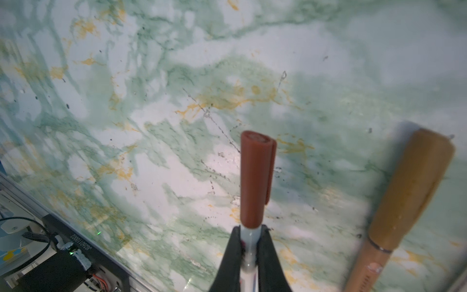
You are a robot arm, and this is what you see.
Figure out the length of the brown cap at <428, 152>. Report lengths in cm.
Estimated 5.8 cm.
